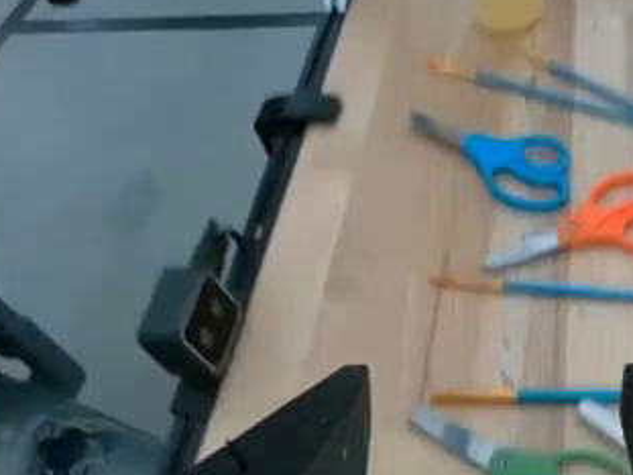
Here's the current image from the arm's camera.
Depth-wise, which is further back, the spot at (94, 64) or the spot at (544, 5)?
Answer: the spot at (94, 64)
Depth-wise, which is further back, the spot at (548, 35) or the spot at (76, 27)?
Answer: the spot at (76, 27)
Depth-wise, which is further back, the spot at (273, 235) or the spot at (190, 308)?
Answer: the spot at (273, 235)
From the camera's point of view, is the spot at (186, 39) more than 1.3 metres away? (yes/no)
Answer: yes
